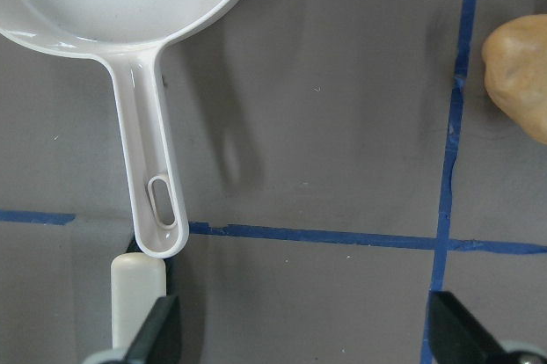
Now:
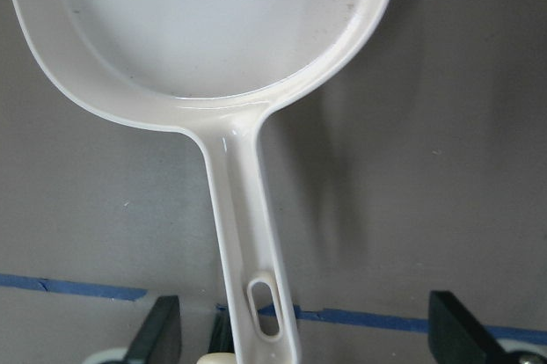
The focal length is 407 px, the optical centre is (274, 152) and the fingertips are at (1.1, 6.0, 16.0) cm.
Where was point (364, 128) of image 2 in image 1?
[258, 71]
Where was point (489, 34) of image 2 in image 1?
out of view
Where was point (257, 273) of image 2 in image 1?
[156, 174]
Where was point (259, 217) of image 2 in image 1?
[156, 127]
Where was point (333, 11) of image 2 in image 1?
out of view
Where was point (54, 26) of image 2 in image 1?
out of view
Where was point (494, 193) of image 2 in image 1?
[363, 123]
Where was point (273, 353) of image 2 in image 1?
[168, 234]
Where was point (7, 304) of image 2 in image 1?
out of view
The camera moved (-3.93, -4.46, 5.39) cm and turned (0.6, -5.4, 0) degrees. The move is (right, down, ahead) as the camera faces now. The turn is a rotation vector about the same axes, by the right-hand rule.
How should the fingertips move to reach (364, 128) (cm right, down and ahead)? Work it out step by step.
In image 1: (258, 71)
Lens distortion: small
With the camera's turn undone = (258, 71) rotated by (-0.6, 5.4, 0) degrees = (296, 75)
Disparity in x = 296 − 364 = -68 px
Pixels from centre = 296 − 274 = 22 px
Depth = (focal length × move right − pixels from centre × move ahead) ÷ disparity = (407 × (-3.93) − 22 × 5.39) ÷ (-68) = (-1599.51 − 118.58) ÷ (-68) = -1718.09 ÷ (-68) = 25.3 cm
Right of the camera = (x − centre x) × depth ÷ focal length = (364 − 274) × 25.3 ÷ 407 = 5.6 cm
Down from the camera = (y − centre y) × depth ÷ focal length = (128 − 152) × 25.3 ÷ 407 = -1.5 cm
From the fingertips = (right, down, depth) − fingertips = (5.6, -1.5, 25.3) − (1.1, 6.0, 16.0) = (4.5, -7.5, 9.3) cm
Is that point where the fingertips would close? no
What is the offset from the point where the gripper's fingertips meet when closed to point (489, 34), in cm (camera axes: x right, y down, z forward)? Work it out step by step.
In image 1: out of view, so can't triangulate
Depth by eye ≈ 23.8 cm
Right of the camera = (x − centre x) × depth ÷ focal length = (489 − 274) × 23.8 ÷ 407 = 12.6 cm
Down from the camera = (y − centre y) × depth ÷ focal length = (34 − 152) × 23.8 ÷ 407 = -6.9 cm
From the fingertips = (right, down, depth) − fingertips = (12.6, -6.9, 23.8) − (1.1, 6.0, 16.0) = (11.5, -12.9, 7.8) cm
Is that point where the fingertips would close? no
